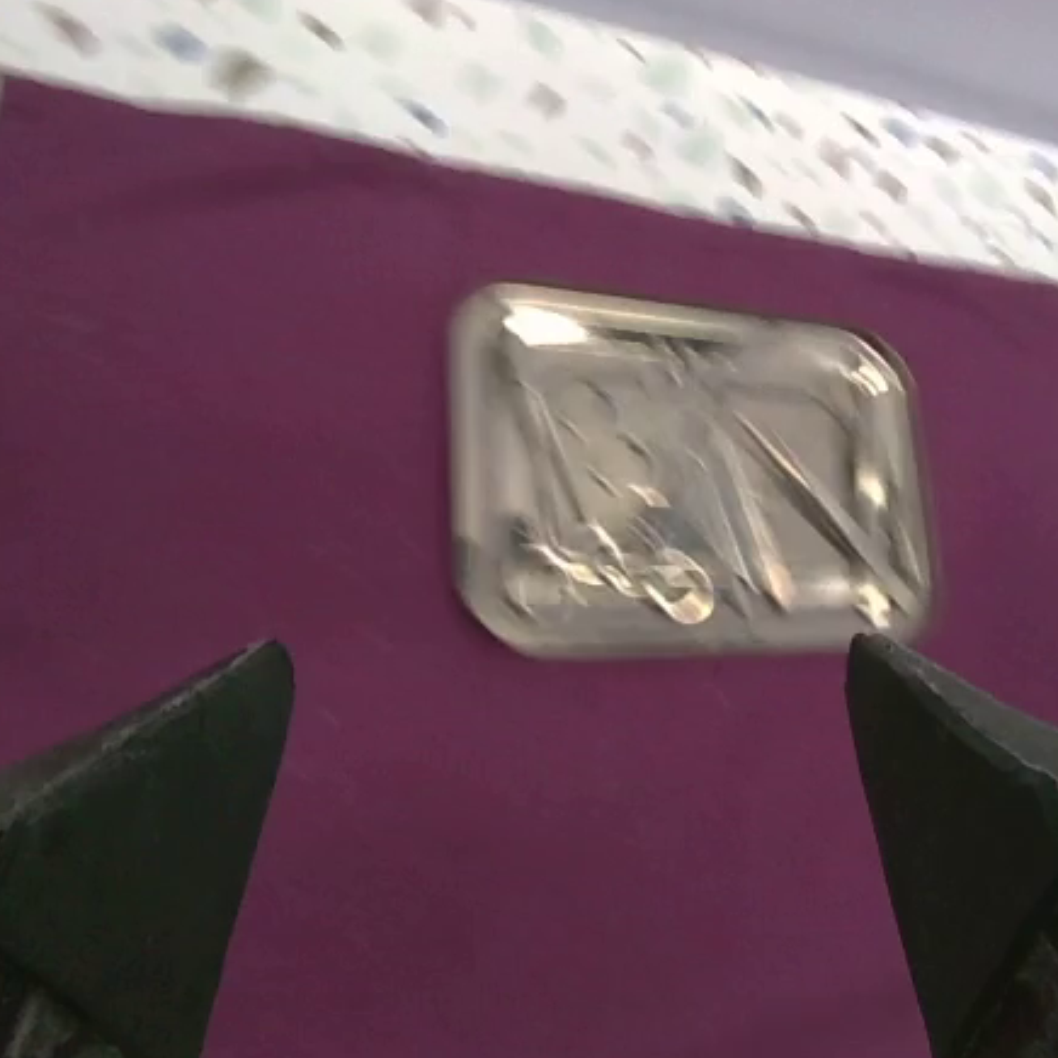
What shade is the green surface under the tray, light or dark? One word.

Purple

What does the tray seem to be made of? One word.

Metal

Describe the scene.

A shiny tray with rounded corners holds several thin, shiny items on a purple surface. Behind it is a white strip with multicoloured speckles. Two dark gripper fingers reach in from the lower left and lower right, and the picture is somewhat blurred.

closer to camera: the tray seen at (680, 469) or the cloth seen at (195, 391)?

The cloth.

Any idea how wide the tray seen at (680, 469) is? Round it.

17cm.

Work out how far the cloth seen at (195, 391) is from the tray seen at (680, 469). Round it.

21cm.

